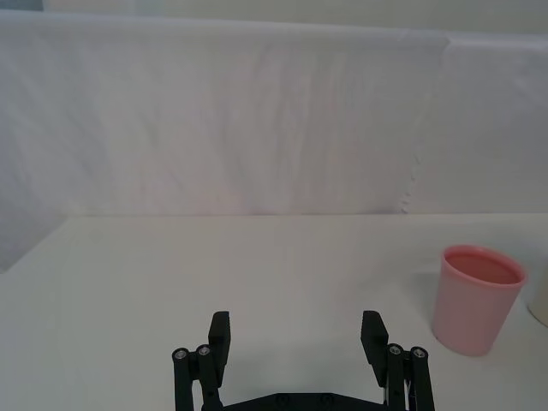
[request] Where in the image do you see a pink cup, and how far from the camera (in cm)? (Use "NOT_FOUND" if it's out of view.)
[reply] [475, 300], 30.5 cm
